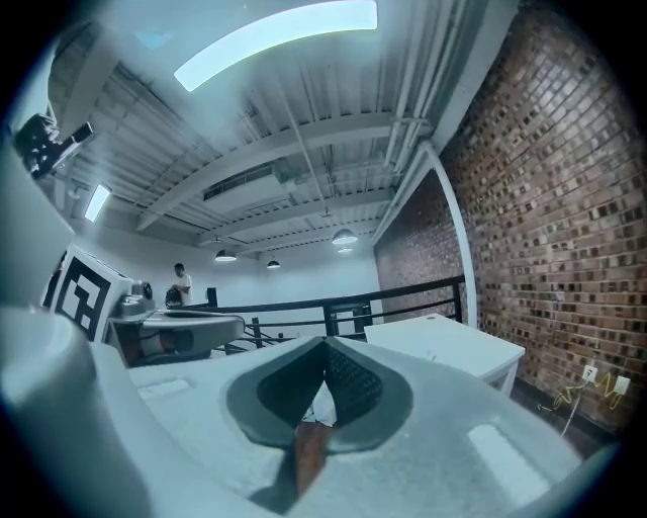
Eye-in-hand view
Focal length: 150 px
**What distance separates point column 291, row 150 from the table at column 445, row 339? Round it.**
220 centimetres.

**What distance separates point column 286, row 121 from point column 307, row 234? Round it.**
360 centimetres.

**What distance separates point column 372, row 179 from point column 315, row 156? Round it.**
135 centimetres.

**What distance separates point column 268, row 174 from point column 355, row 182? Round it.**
177 centimetres.

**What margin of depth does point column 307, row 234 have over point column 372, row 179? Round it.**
210 centimetres.

